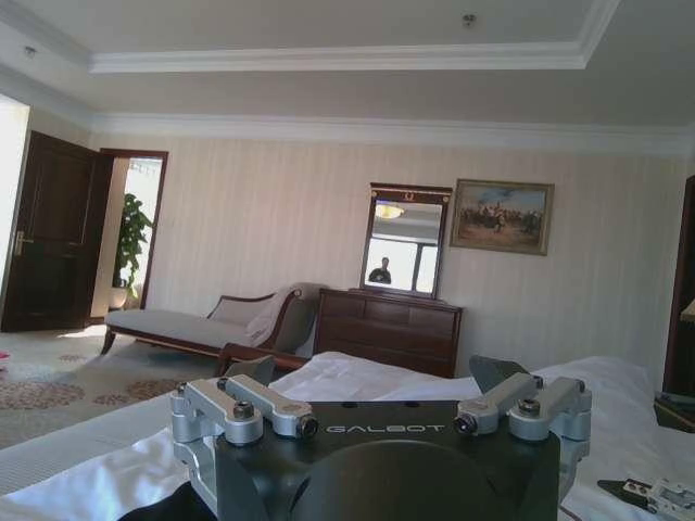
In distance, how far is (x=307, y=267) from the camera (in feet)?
13.592

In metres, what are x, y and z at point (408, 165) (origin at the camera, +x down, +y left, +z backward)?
(-0.924, -0.557, -3.942)

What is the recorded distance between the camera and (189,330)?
3664 millimetres

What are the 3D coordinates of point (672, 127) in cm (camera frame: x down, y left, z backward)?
(-109.2, -256.2, -334.9)

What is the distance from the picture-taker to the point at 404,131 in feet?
13.005

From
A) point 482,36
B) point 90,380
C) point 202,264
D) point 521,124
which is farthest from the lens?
point 202,264

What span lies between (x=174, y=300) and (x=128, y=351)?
0.686 m

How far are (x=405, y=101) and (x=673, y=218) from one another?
7.595 ft

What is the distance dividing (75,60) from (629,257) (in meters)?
4.827

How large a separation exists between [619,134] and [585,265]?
3.646ft

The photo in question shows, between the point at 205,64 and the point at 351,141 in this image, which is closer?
the point at 205,64

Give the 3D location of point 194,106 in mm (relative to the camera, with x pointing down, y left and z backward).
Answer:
(-1590, 1533, -4264)

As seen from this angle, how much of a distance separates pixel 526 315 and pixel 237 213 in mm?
2907

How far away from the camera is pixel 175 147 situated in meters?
4.617

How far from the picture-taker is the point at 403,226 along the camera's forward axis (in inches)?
152.60

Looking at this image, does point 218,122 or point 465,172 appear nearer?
point 465,172

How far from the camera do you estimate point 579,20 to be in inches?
95.76

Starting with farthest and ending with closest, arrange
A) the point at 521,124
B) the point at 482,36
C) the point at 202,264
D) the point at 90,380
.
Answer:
the point at 202,264 > the point at 521,124 > the point at 90,380 > the point at 482,36

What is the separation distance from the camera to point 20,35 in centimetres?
322.9

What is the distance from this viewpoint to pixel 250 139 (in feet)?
14.409

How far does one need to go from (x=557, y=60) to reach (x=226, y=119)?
311.5 centimetres

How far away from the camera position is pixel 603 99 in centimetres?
305.3

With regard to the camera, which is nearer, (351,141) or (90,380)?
(90,380)
